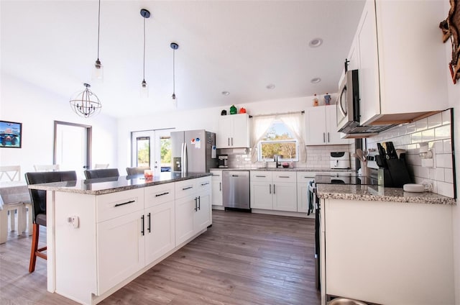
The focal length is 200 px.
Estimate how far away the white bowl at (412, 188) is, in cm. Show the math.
Edge pixels: (402, 188), (425, 188)
Physical size ≈ 14.3 cm
Apparent size = 425 - 402 = 23 px
Distance from the camera = focal length · physical size / apparent size = 200 · 14.3 / 23 = 124.3 cm
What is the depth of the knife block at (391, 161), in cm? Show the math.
Edge pixels: (391, 141), (391, 187)
Physical size ≈ 34.4 cm
Apparent size = 187 - 141 = 46 px
Distance from the camera = focal length · physical size / apparent size = 200 · 34.4 / 46 = 149.6 cm
